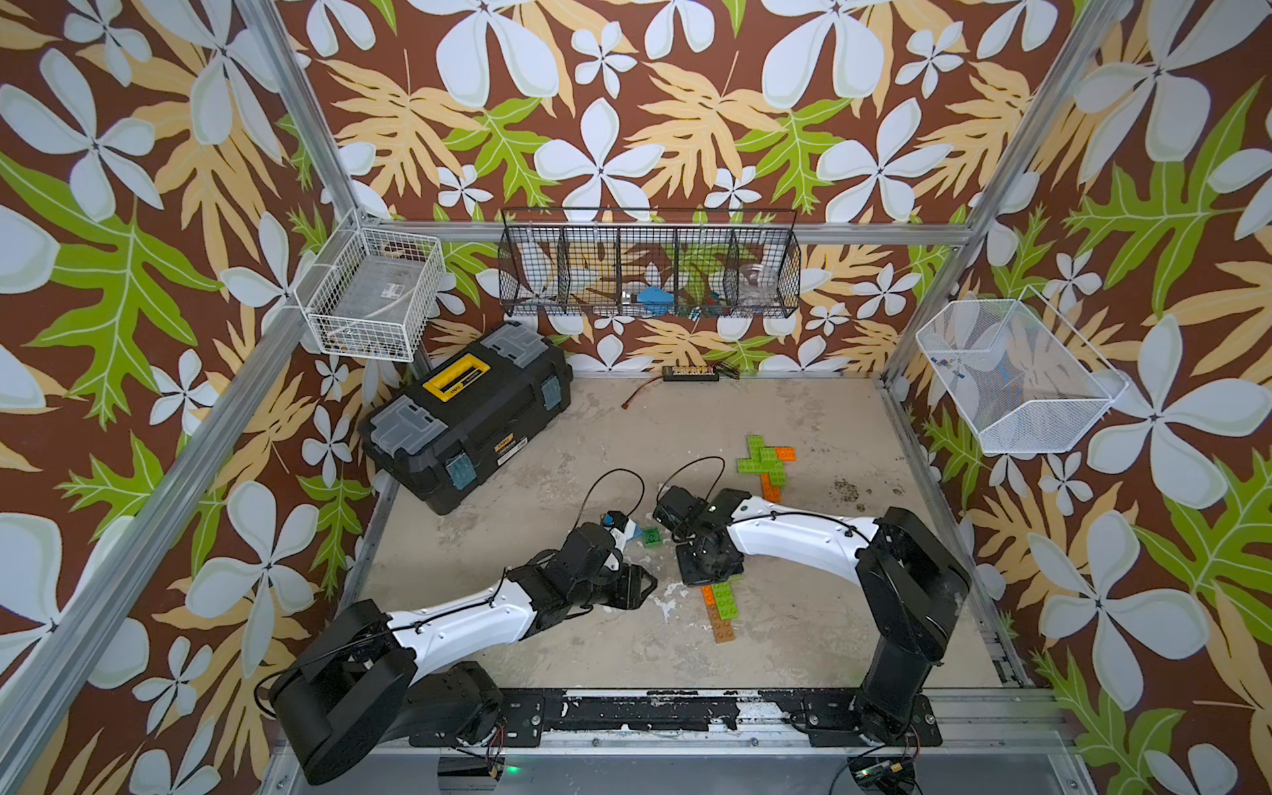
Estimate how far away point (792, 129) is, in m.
0.822
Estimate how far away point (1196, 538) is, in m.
0.567
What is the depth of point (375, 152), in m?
0.853
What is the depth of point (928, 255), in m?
1.015
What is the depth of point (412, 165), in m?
0.872
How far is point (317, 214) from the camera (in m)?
0.843
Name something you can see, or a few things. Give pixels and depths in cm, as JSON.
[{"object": "orange lego brick long", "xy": [768, 491], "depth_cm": 101.5}, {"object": "lime lego brick", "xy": [750, 466], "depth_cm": 104.5}, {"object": "lime lego brick held", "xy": [763, 460], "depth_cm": 103.3}, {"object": "black power strip", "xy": [670, 372], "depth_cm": 122.8}, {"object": "black toolbox yellow handle", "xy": [450, 428], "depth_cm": 90.1}, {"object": "black wire basket", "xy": [597, 263], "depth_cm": 99.4}]
